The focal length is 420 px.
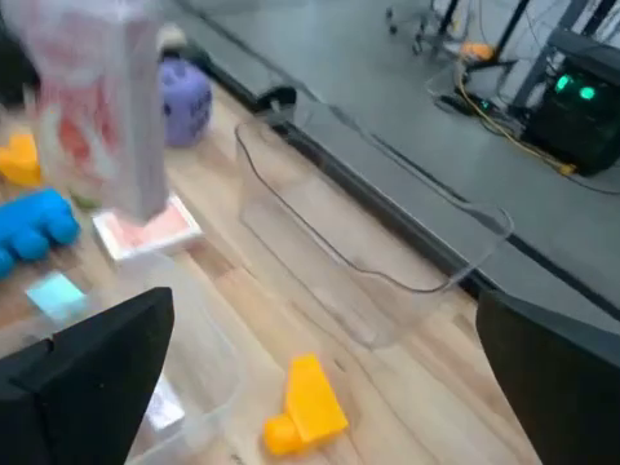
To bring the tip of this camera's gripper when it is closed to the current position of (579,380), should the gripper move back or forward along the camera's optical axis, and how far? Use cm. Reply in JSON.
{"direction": "back", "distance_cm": 3.2}

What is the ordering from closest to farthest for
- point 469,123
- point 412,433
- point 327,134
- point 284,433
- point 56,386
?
point 56,386, point 284,433, point 412,433, point 327,134, point 469,123

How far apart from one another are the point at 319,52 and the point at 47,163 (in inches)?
123.97

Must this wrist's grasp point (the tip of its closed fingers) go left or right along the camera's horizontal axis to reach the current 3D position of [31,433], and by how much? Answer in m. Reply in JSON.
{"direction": "left", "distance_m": 0.043}

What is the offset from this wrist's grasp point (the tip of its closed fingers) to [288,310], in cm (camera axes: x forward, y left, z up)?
(29.9, 2.6, -5.7)

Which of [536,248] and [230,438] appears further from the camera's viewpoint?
[536,248]

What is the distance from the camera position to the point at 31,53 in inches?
5.98

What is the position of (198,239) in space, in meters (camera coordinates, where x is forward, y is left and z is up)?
(0.443, 0.119, -0.008)

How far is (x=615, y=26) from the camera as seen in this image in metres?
2.674

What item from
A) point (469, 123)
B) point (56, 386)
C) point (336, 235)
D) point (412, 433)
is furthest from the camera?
point (469, 123)

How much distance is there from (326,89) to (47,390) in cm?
278.2

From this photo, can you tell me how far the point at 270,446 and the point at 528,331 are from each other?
0.863 ft

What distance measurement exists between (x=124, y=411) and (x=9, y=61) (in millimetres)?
147

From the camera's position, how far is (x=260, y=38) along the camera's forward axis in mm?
3010

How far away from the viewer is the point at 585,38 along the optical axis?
2.528 meters

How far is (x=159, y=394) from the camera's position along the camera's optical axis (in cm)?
25.5

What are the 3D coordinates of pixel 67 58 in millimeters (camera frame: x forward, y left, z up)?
(152, 91, 65)

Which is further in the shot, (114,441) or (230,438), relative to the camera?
(230,438)

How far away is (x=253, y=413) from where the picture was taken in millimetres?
332

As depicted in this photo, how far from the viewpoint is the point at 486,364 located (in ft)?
1.359

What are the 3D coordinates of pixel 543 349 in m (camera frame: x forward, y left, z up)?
(0.086, -0.046, -0.023)

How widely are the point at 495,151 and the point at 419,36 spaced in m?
1.430

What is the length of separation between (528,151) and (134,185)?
9.436 feet

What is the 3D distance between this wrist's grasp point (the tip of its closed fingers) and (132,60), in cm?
11.7

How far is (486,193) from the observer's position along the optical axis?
2227 millimetres

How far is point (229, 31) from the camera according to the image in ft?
9.804

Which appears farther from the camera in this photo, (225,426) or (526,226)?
(526,226)
